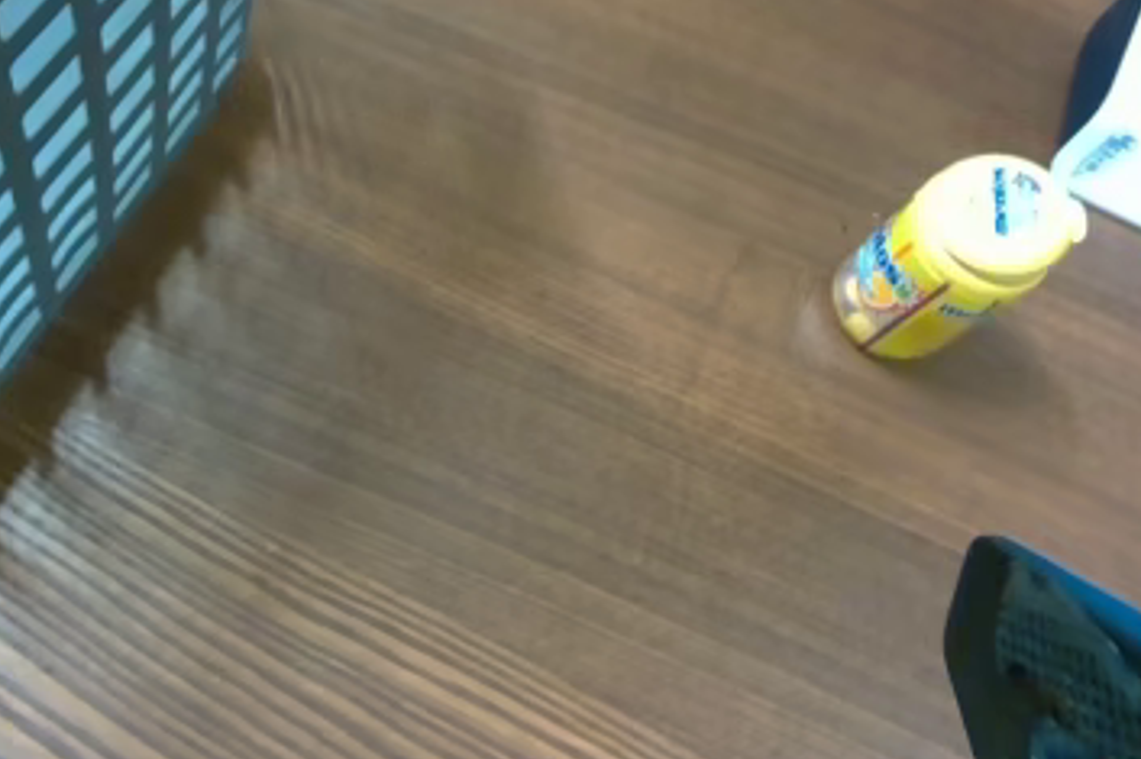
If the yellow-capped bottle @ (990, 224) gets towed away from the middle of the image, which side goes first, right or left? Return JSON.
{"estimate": "right"}

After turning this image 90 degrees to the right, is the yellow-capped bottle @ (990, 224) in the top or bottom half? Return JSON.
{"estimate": "bottom"}

